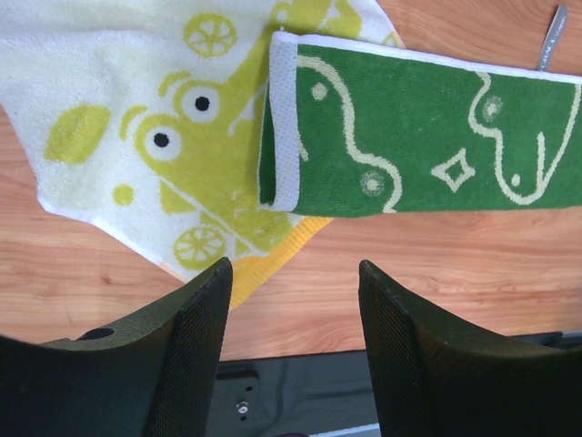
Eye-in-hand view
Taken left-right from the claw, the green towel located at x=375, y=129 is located 5.7 centimetres to the right.
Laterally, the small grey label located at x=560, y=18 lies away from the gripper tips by 21.1 centimetres to the right.
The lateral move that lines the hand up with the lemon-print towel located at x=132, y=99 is 9.9 centimetres to the left.
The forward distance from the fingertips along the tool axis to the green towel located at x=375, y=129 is 13.7 centimetres.
